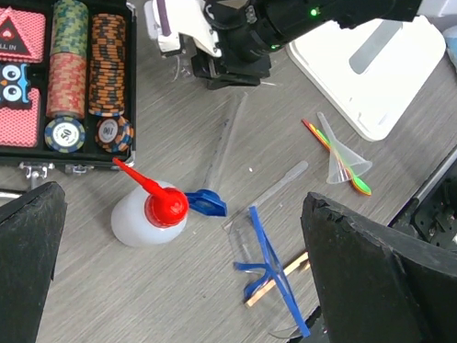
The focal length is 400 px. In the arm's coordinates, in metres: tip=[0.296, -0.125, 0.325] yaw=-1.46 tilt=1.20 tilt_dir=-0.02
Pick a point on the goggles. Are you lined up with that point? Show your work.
Goggles: pixel (266, 268)
Spot straight below the gripper: (96, 249)
Error right in the picture ≈ 0.190 m
Error up in the picture ≈ -0.020 m
Picture right, in the arm's axes = (cos(yaw), sin(yaw)) = (cos(-1.46), sin(-1.46)) = (0.111, -0.994)
Picture up, in the arm's axes = (-sin(yaw), cos(yaw)) = (0.994, 0.111)
Move = error right · picture right + error up · picture up = 0.190 · (0.111, -0.994) + (-0.020) · (0.994, 0.111) = (0.001, -0.191) m
New position = tip + move = (0.296, -0.125) + (0.001, -0.191) = (0.297, -0.316) m
Length of the move = √(0.001² + (-0.191)²) = 0.191 m
Lined up (within 0.02 m)? 0.191 ≥ 0.02, so no
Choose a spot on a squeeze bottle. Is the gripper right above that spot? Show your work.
Squeeze bottle: pixel (143, 214)
Spot straight below the gripper: (96, 249)
Error right in the picture ≈ 0.028 m
Error up in the picture ≈ 0.023 m
Picture right, in the arm's axes = (cos(yaw), sin(yaw)) = (cos(-1.46), sin(-1.46)) = (0.111, -0.994)
Picture up, in the arm's axes = (-sin(yaw), cos(yaw)) = (0.994, 0.111)
Move = error right · picture right + error up · picture up = 0.028 · (0.111, -0.994) + 0.023 · (0.994, 0.111) = (0.026, -0.025) m
New position = tip + move = (0.296, -0.125) + (0.026, -0.025) = (0.322, -0.150) m
Length of the move = √(0.026² + (-0.025)²) = 0.036 m
Lined up (within 0.02 m)? 0.036 ≥ 0.02, so no
